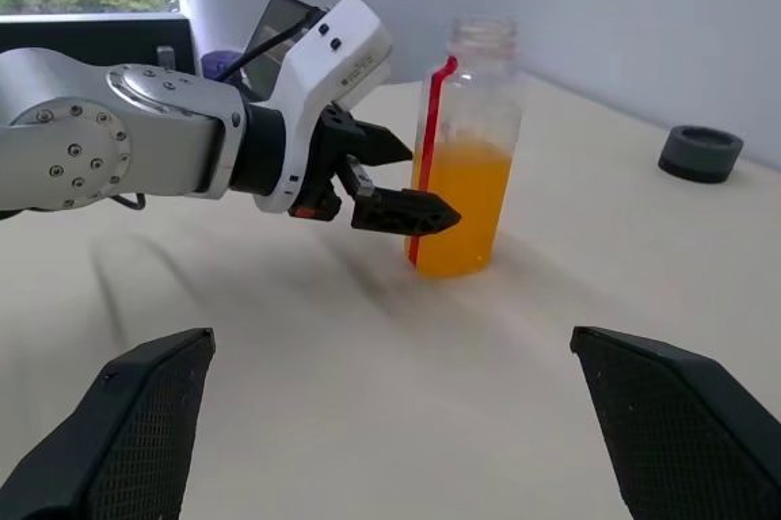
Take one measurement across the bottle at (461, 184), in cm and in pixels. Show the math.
Actual span ≈ 15.9 cm
Endpoints: (451, 275), (482, 18)
Span in pixels = sqrt((482 - 451)^2 + (275 - 18)^2) = 259 px
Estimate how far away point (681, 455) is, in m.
0.072
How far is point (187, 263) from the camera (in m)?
0.372
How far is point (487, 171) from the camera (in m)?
0.329
